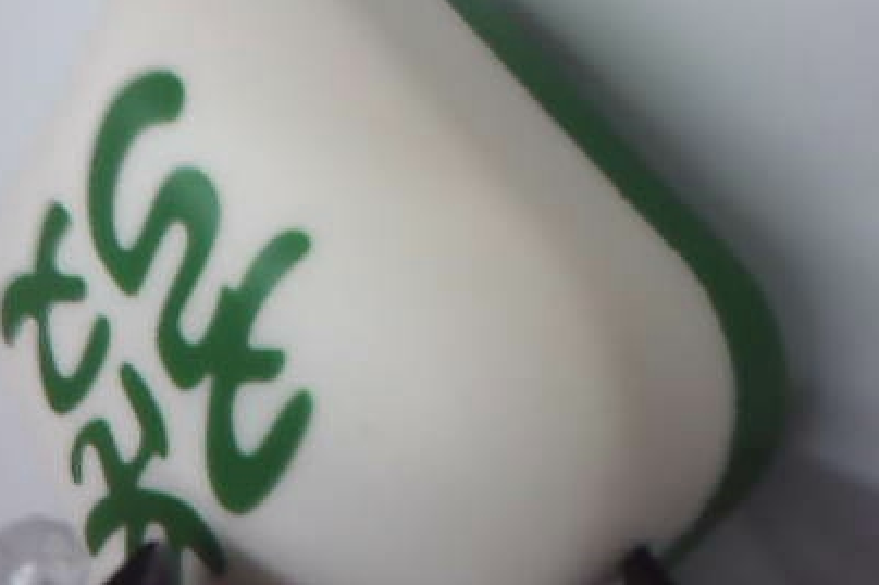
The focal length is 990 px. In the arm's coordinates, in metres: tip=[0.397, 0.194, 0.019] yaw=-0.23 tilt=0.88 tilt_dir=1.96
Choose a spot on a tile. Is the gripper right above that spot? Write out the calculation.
Tile: at (429, 301)
Where the gripper would land: (392, 551)
Gap right in the picture ≈ 0.003 m
Gap up in the picture ≈ 0.024 m
Picture right, in the arm's axes = (cos(yaw), sin(yaw)) = (cos(-0.23), sin(-0.23)) = (0.974, -0.228)
Picture up, in the arm's axes = (-sin(yaw), cos(yaw)) = (0.228, 0.974)
Move = gap right · picture right + gap up · picture up = 0.003 · (0.974, -0.228) + 0.024 · (0.228, 0.974) = (0.008, 0.023) m
Goal = tip + move = (0.397, 0.194) + (0.008, 0.023) = (0.405, 0.217) m
Length of the move = √(0.008² + 0.023²) = 0.024 m
Lined up (within 0.02 m)? 0.024 ≥ 0.02, so no
